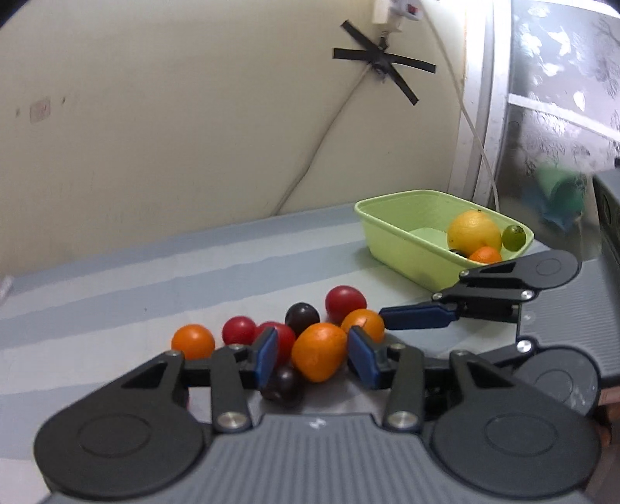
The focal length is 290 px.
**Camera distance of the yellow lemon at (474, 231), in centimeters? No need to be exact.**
It's about 26 cm away.

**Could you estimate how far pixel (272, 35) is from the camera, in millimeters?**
Pixel (272, 35) sits about 288 mm away.

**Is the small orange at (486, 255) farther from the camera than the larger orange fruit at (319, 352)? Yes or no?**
yes

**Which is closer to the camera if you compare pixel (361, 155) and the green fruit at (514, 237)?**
The green fruit at (514, 237) is closer to the camera.

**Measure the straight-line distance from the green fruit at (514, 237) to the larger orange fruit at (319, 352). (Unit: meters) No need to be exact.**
Close to 0.25 m.

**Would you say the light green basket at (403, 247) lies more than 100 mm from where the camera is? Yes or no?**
yes

